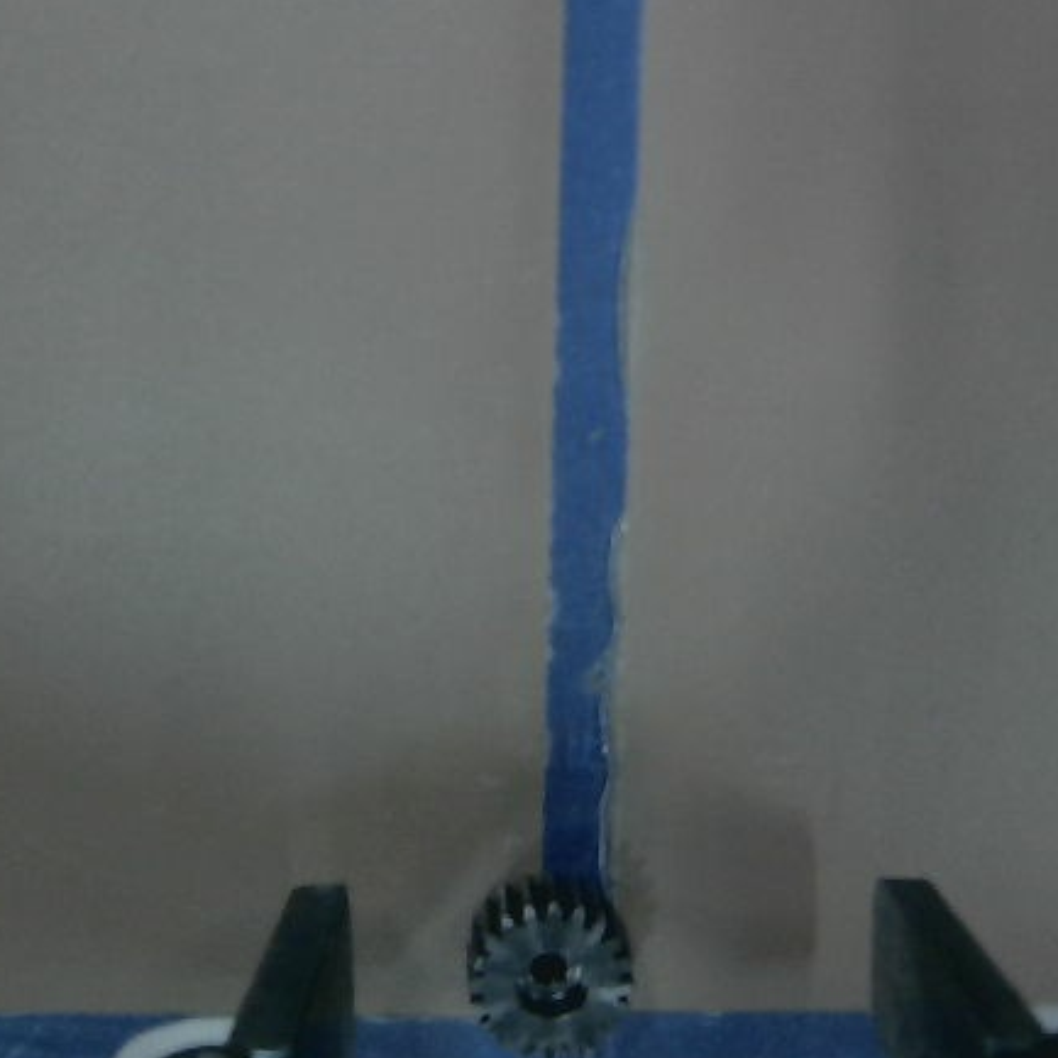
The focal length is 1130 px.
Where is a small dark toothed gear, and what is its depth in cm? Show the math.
Position in the image: (548, 944)
Edges: (530, 1055), (568, 885)
Span in the image = √((568 − 530)² + (1055 − 885)²) = 174 px
True span ≈ 2.2 cm
Distance from the camera = focal length × true span ÷ span in the image = 1130 × 2.2 ÷ 174 = 14.3 cm
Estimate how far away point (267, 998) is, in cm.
12.2
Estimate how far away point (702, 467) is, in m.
0.152
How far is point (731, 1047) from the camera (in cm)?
16.0
